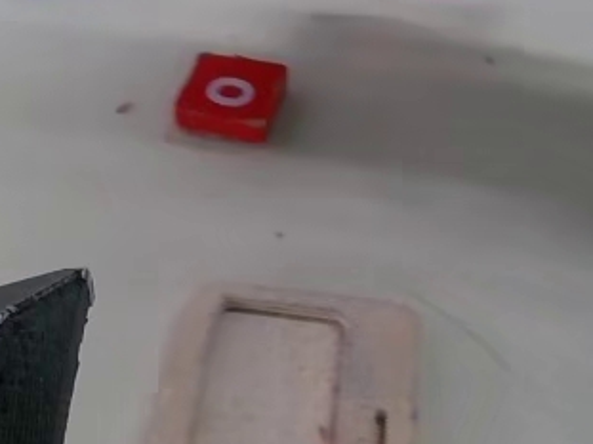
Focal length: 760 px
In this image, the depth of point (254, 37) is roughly 273 millimetres.
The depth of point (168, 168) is 231 millimetres.
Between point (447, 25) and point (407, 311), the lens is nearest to point (407, 311).
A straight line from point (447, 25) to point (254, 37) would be 71 millimetres long.
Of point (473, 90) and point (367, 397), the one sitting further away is point (473, 90).
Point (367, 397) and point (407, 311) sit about 28 millimetres from each other.
